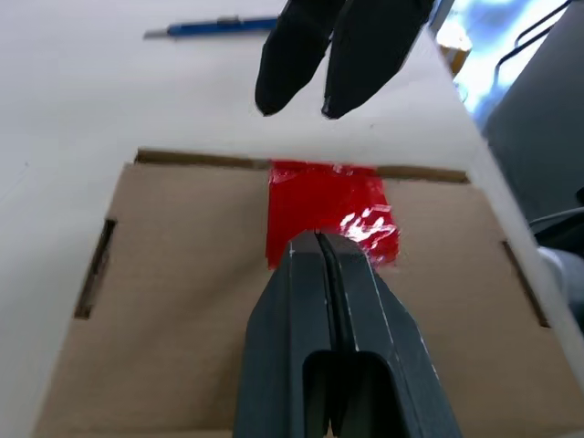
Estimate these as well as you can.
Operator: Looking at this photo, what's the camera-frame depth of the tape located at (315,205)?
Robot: 11.8 centimeters
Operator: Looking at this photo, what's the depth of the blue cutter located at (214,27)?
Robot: 36.9 centimeters
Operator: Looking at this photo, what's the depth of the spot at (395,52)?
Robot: 11.0 centimeters
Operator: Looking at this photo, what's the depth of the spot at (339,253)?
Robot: 7.3 centimeters
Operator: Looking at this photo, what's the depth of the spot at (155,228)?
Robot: 11.4 centimeters
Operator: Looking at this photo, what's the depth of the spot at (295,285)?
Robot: 6.5 centimeters
